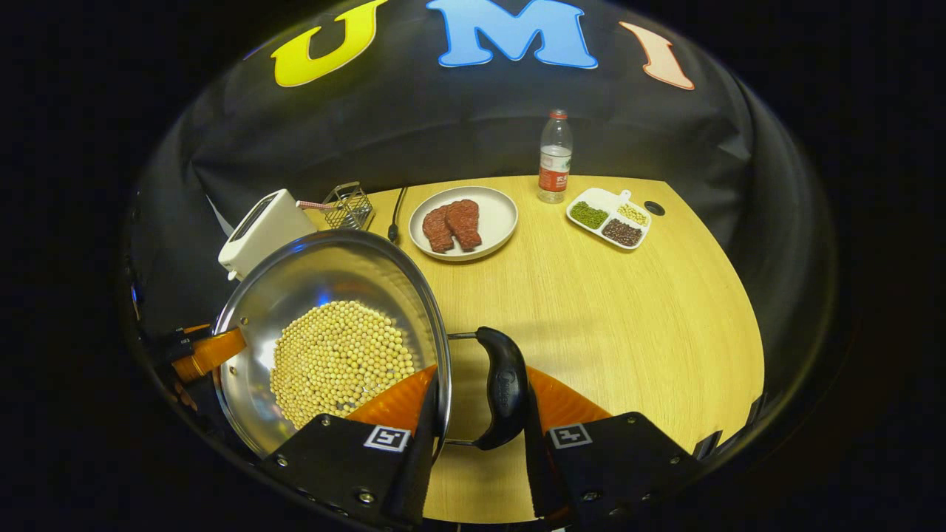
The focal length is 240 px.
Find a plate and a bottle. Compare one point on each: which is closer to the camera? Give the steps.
Plate: at (497, 205), depth ≈ 47.2 cm
Bottle: at (556, 134), depth ≈ 34.8 cm
Compare the depths: 34.8 < 47.2
Closer to the camera: bottle
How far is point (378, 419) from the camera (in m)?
0.072
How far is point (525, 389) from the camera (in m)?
0.101
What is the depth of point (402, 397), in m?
0.094
